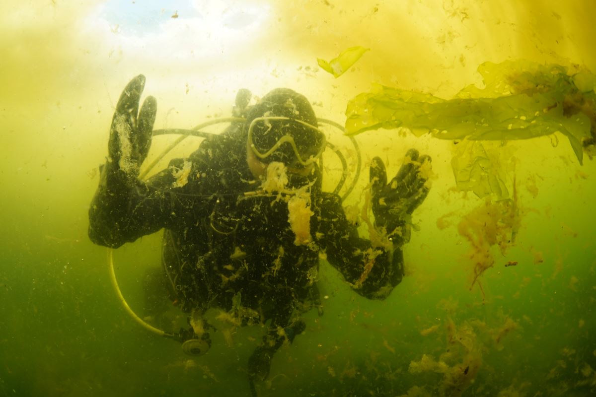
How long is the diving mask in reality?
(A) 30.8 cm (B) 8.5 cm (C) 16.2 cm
C
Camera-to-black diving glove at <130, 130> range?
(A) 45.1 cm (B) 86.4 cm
B
